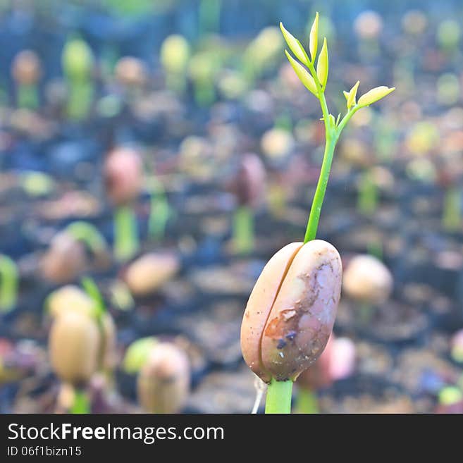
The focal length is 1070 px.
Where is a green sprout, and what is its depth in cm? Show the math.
Pixel: (332, 131)
Edges: (287, 410), (316, 15)
Span in the image = √((316 − 287)² + (410 − 15)²) = 396 px
Real span ≈ 6.6 cm
Distance from the camera = focal length × real span / span in the image = 1070 × 6.6 / 396 = 17.8 cm
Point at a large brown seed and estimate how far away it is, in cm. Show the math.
Pixel: (263, 307)
Edges: (248, 365), (286, 245)
Span in the image = √((286 − 248)² + (365 − 245)²) = 126 px
Real span ≈ 2.3 cm
Distance from the camera = focal length × real span / span in the image = 1070 × 2.3 / 126 = 19.5 cm
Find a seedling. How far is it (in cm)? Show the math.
Pixel: (300, 264)
Edges: (275, 411), (317, 13)
Span in the image = √((317 − 275)² + (411 − 13)²) = 400 px
Real span ≈ 7.2 cm
Distance from the camera = focal length × real span / span in the image = 1070 × 7.2 / 400 = 19.3 cm
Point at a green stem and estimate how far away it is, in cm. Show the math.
Pixel: (320, 190)
Edges: (308, 241), (332, 138)
Span in the image = √((332 − 308)² + (241 − 138)²) = 106 px
Real span ≈ 1.8 cm
Distance from the camera = focal length × real span / span in the image = 1070 × 1.8 / 106 = 18.2 cm
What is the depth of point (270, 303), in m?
0.195
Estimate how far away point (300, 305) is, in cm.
19.2
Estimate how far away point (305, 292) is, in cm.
19.2
